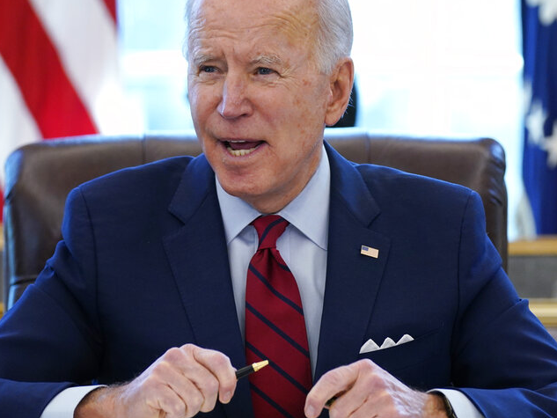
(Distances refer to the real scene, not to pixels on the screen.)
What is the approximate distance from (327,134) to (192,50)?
833 mm

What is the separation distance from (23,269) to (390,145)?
2.72 ft

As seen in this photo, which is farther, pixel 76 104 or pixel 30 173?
pixel 76 104

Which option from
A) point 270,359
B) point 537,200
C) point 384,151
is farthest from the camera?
point 537,200

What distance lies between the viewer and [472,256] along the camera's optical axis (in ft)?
12.3

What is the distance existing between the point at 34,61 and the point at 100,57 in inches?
8.2

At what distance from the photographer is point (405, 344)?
142 inches

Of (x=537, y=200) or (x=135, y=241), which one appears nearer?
(x=135, y=241)

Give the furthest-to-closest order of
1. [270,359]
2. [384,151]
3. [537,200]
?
[537,200] > [384,151] > [270,359]

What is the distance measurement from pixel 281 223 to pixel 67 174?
602 millimetres

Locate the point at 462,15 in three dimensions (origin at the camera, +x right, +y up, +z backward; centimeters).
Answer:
(59, 63, -678)

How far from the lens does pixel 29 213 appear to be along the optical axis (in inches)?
161

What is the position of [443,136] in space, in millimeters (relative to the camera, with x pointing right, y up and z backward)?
(350, 153, -4460)

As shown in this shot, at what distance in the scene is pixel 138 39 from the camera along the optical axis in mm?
6826

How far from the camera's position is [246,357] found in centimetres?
353

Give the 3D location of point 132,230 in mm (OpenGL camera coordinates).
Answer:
(-262, -38, -3769)

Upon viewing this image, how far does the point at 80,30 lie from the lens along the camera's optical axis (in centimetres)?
666

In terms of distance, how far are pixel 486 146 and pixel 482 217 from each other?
16.6 inches

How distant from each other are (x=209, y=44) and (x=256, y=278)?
0.41 meters

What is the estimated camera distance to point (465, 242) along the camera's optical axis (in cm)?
379

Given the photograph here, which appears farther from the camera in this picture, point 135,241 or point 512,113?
point 512,113

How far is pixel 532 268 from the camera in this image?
608 cm

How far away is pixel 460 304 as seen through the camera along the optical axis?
3.69 metres
